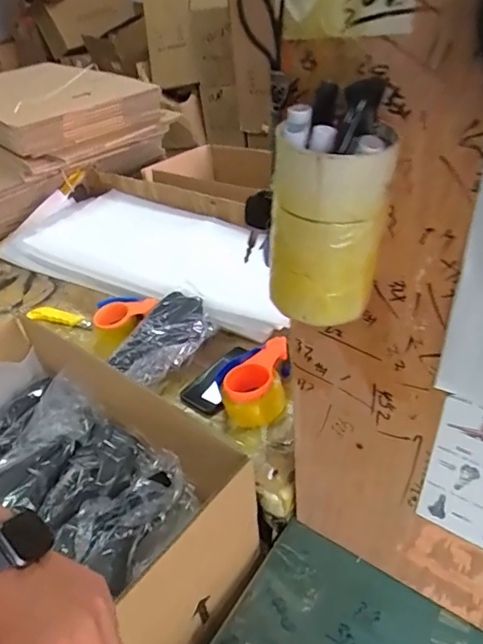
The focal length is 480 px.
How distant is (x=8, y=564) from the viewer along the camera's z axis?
1.154 ft

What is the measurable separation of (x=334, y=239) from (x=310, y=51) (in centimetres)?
14.2

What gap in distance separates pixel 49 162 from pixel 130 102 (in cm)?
27.0

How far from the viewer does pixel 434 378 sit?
0.428 m

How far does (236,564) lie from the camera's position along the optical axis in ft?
2.215

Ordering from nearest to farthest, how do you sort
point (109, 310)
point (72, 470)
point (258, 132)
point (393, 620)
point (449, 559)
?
point (449, 559)
point (393, 620)
point (72, 470)
point (109, 310)
point (258, 132)

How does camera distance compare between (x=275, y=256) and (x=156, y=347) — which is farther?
(x=156, y=347)

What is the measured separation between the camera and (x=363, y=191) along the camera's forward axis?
0.979 ft

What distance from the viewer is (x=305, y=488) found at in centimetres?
67.0

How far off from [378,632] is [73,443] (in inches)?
21.46

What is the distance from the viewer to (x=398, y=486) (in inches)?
21.45

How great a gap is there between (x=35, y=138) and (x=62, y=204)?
178mm

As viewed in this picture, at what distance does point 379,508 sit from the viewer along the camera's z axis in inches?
23.20

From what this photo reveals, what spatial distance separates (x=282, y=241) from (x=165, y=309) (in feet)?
1.969

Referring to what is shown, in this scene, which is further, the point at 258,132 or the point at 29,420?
the point at 258,132

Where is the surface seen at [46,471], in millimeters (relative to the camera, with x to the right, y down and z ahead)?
(-325, 250, 797)

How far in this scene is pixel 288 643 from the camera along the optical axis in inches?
24.12

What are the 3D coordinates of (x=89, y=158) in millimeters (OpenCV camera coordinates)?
(-433, -467, 1363)

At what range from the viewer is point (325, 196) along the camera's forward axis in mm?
302

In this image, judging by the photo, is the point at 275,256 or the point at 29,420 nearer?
the point at 275,256

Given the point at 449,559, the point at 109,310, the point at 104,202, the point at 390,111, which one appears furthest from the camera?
the point at 104,202

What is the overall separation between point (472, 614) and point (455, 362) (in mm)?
391

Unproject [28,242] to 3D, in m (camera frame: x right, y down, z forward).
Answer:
(-0.523, -0.196, 1.176)
